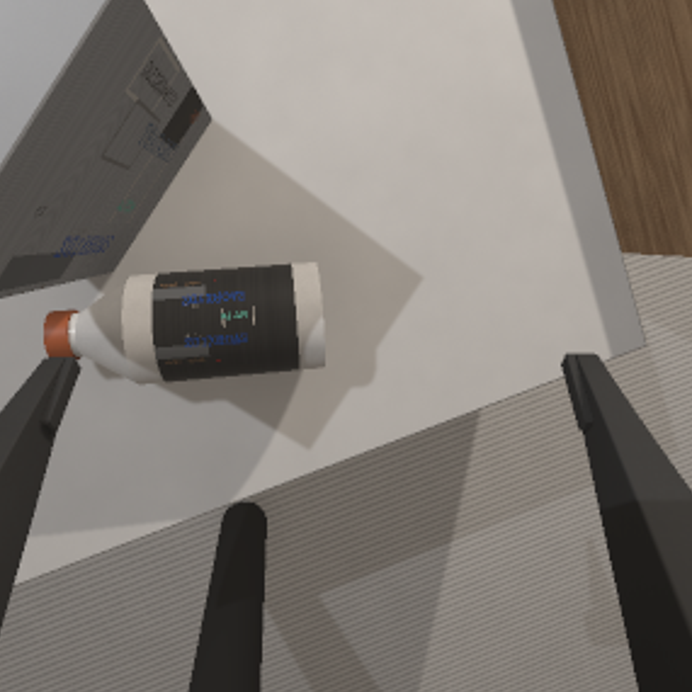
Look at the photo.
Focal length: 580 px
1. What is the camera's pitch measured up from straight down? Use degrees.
Approx. 13 deg
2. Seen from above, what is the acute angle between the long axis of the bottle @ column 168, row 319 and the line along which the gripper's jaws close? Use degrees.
Approx. 3 deg
